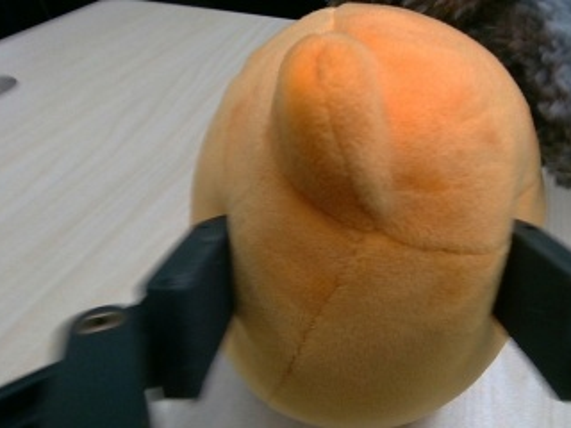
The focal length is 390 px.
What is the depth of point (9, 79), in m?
0.35
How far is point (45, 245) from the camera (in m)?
0.21
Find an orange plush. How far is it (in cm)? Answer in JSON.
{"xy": [368, 204], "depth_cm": 7.0}
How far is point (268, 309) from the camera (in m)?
0.08
